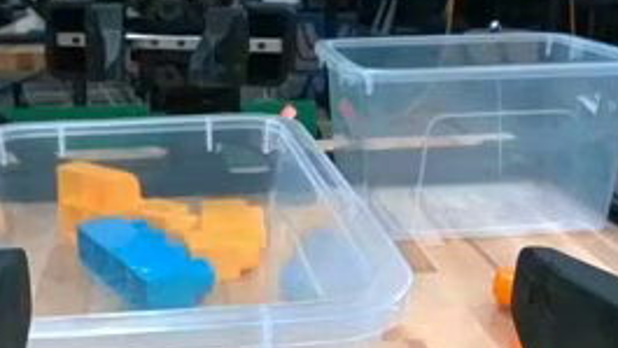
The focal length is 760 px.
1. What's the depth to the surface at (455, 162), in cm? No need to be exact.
Around 63 centimeters.
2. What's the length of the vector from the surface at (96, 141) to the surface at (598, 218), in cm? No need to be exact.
Around 45 centimeters.
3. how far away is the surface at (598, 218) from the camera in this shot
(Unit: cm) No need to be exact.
Around 68 centimeters.
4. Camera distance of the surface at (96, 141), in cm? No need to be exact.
Around 42 centimeters.
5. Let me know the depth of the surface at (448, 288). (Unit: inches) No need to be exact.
Around 23 inches.
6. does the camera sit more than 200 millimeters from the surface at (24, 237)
Yes.
